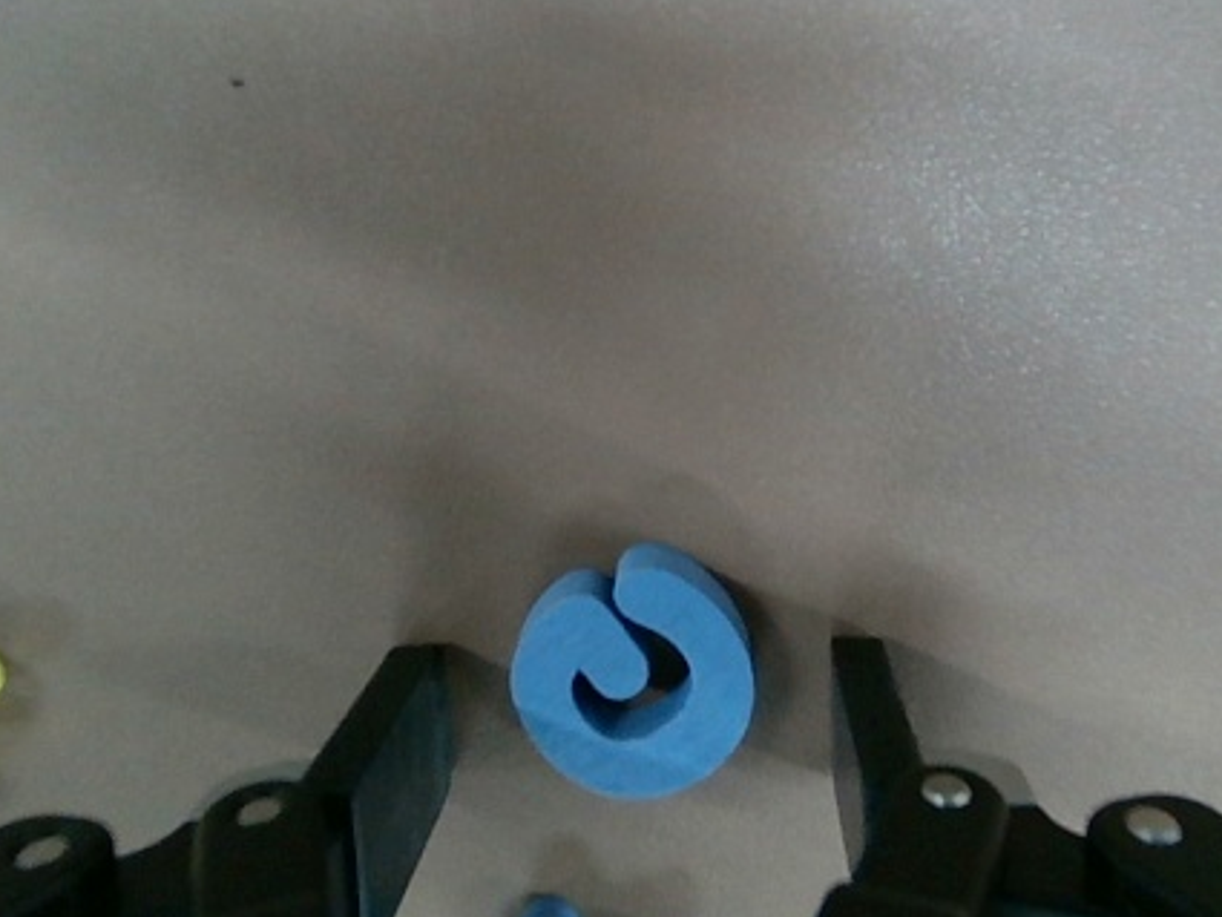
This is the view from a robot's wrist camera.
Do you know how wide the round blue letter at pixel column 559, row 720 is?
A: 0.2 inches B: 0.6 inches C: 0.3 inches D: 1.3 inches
D
